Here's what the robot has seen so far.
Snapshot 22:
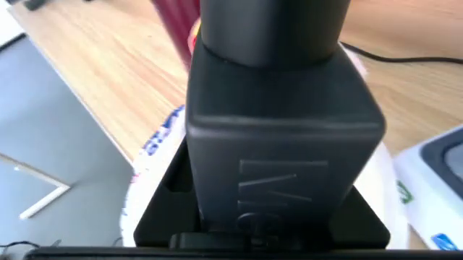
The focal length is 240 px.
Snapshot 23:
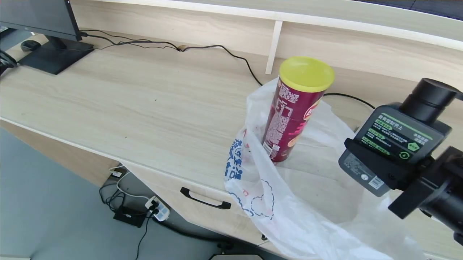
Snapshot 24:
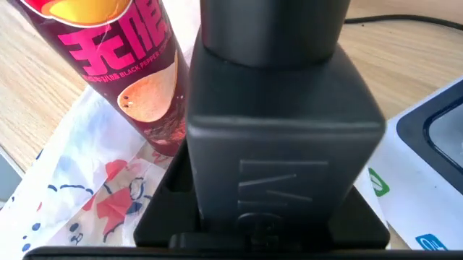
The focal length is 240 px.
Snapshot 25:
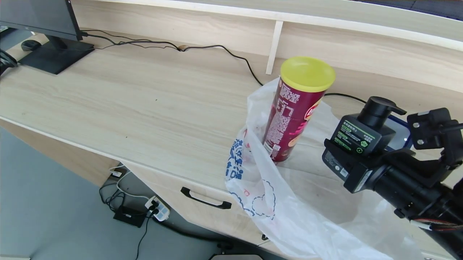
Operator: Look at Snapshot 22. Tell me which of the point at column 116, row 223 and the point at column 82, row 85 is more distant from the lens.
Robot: the point at column 116, row 223
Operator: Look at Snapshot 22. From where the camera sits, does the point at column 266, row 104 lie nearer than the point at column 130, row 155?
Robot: yes
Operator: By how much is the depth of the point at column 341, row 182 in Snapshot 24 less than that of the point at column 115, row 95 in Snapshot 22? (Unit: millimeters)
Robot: 322mm
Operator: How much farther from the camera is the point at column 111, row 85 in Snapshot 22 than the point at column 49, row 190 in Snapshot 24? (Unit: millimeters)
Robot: 240mm
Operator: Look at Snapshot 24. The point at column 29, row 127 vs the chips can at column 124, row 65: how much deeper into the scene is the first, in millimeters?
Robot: approximately 114mm
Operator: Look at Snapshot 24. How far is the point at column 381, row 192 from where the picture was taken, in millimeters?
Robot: approximately 146mm
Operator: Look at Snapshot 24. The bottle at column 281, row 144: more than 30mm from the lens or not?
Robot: yes
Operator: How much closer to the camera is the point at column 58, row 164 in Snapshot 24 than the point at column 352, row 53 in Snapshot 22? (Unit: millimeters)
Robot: 195mm
